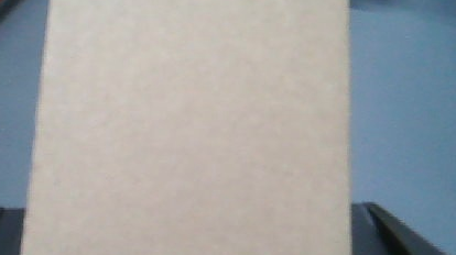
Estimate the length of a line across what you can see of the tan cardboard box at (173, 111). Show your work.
Real size ≈ 4.6 cm
Opposite edges: (38, 111), (349, 111)
Size in the image = 349 - 38 = 311 px
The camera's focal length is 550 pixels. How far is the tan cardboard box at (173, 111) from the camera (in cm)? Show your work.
Depth = focal length * real size / size in the image = 550 * 4.6 / 311 = 8.1 cm
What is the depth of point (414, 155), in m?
1.31
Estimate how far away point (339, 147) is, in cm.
8.0
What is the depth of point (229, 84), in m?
0.08
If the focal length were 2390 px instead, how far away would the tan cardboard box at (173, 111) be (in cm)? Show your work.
Depth = focal length * real size / size in the image = 2390 * 4.6 / 311 = 35.4 cm
